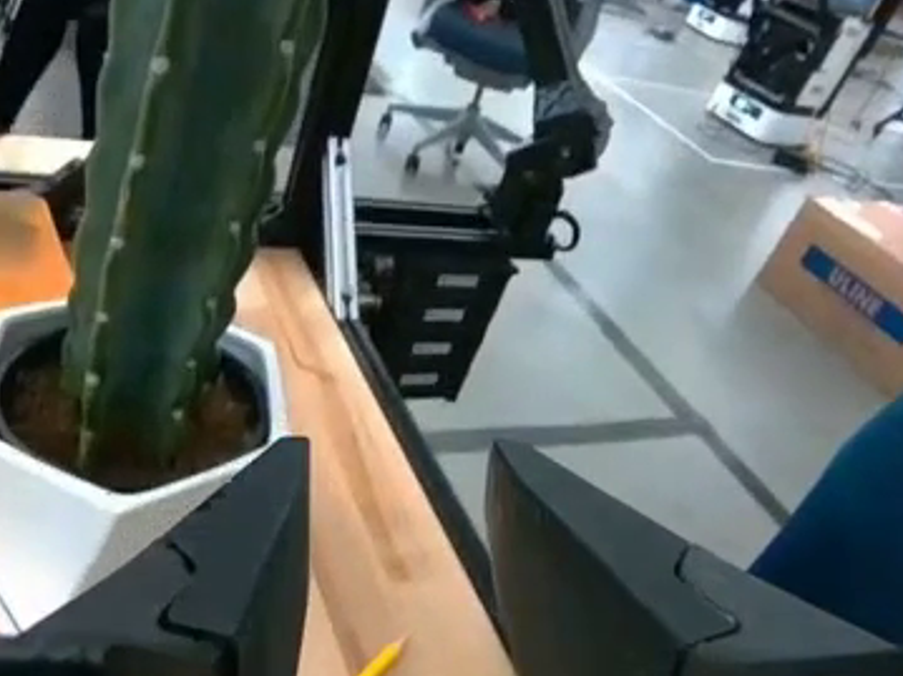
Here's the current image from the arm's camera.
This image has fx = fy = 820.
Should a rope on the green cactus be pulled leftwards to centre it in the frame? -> No.
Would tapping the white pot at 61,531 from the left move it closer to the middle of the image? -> Yes.
